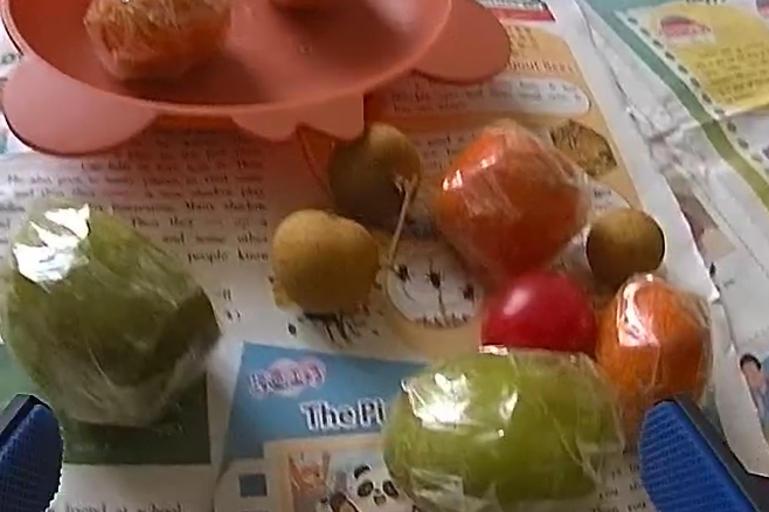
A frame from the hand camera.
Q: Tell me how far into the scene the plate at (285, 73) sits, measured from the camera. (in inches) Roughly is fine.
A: 9 in
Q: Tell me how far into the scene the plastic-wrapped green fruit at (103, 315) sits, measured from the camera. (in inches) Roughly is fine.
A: 5 in
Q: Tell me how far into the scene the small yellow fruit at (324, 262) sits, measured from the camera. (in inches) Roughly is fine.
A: 7 in
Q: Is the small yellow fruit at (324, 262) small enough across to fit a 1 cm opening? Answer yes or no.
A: no
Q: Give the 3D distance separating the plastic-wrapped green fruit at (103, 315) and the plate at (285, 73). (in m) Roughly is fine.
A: 0.13 m
